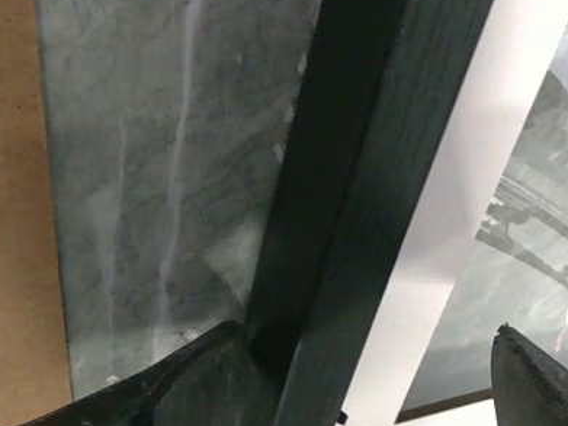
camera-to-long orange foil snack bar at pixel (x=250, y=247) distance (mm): no long orange foil snack bar visible
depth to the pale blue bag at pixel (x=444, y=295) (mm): can't see any pale blue bag
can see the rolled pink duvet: no
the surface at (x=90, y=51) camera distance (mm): 113
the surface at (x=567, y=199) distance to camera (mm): 183
